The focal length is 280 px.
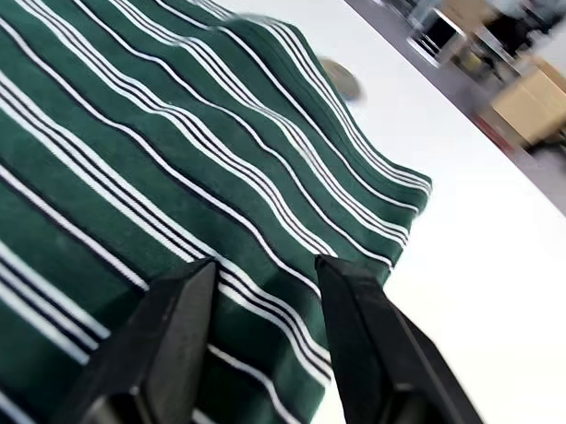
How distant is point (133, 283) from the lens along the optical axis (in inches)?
3.44

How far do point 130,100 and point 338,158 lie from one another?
0.112m

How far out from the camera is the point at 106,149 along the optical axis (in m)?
0.106

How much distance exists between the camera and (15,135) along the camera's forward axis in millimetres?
94

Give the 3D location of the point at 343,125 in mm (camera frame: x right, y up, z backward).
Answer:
(38, 55, -184)

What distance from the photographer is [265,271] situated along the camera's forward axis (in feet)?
0.345

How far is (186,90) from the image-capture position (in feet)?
0.462

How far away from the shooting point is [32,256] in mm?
80

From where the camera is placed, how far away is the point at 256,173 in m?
0.126

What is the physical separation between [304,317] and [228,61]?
139mm

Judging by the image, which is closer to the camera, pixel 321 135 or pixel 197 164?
pixel 197 164

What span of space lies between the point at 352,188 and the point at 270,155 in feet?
0.184

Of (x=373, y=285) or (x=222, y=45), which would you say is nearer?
(x=373, y=285)

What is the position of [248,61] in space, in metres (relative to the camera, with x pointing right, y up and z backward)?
(-0.019, 0.084, -0.161)

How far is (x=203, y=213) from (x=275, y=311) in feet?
0.149

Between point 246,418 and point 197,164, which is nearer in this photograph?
point 246,418

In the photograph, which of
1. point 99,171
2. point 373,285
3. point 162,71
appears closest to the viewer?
point 373,285

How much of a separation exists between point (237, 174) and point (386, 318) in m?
0.082

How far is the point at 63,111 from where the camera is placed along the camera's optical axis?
10.8 cm

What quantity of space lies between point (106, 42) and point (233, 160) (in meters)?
0.091

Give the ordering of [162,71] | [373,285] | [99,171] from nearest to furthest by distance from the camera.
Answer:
[373,285] → [99,171] → [162,71]

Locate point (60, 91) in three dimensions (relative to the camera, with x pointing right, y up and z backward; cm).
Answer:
(-8.9, 4.8, -11.3)

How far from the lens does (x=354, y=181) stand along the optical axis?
17.0 cm
